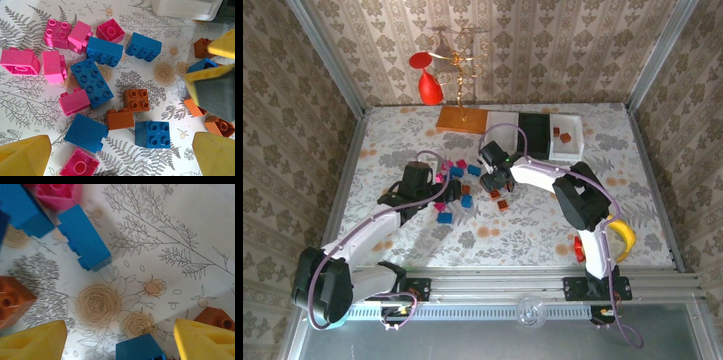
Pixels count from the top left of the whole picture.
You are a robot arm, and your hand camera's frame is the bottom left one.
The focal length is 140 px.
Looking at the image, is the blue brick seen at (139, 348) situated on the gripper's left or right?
right

